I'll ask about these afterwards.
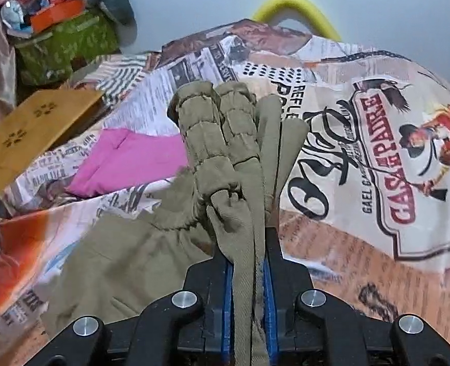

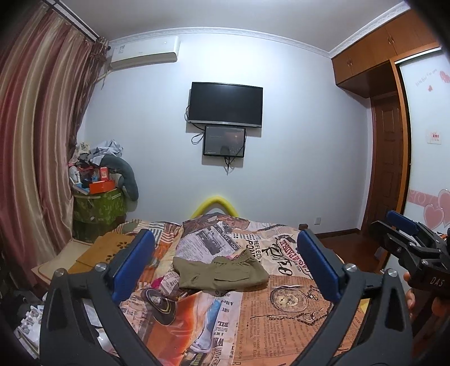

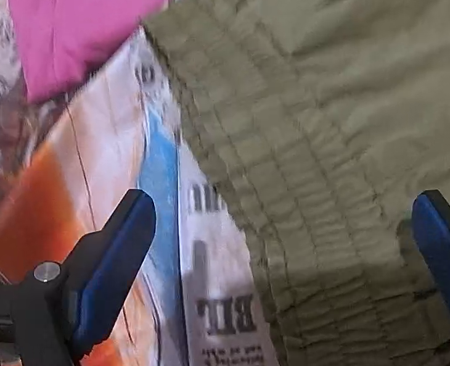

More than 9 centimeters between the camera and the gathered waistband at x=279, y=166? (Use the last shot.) Yes
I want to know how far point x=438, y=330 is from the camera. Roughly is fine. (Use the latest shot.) Approximately 11 centimeters
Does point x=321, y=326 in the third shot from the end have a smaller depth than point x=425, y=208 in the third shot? Yes
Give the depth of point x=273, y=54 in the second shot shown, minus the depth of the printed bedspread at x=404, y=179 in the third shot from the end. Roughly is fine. 121 centimeters
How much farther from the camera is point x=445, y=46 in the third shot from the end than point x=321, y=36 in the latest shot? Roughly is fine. 93 centimeters
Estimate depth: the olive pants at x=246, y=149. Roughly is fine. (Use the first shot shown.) Approximately 14 centimeters
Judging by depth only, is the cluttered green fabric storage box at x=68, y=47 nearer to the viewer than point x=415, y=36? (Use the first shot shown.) No
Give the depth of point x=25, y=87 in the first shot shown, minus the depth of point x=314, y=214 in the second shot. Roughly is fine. -37 centimeters
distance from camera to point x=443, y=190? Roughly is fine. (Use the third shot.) Approximately 13 centimeters
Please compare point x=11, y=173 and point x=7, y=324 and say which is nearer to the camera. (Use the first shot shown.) Point x=7, y=324
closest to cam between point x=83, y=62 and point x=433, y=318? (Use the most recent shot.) Point x=433, y=318
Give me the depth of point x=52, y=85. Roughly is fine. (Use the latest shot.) Approximately 28 centimeters
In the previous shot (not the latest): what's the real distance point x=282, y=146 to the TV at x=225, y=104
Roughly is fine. Approximately 74 centimeters
